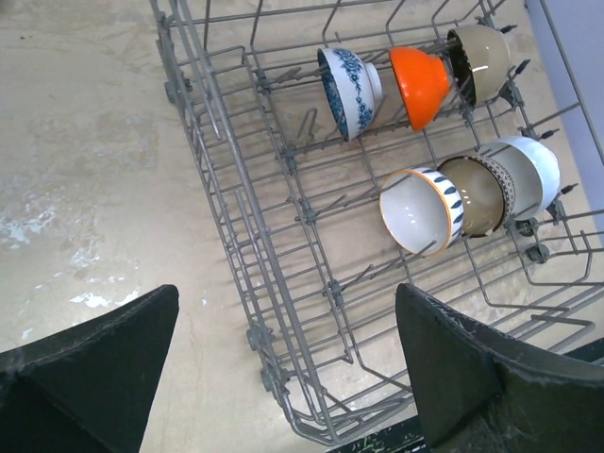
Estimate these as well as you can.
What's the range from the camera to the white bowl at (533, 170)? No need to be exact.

47 cm or so.

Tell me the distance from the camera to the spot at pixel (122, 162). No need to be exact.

It's 46 cm away.

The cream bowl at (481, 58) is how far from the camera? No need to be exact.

It's about 48 cm away.

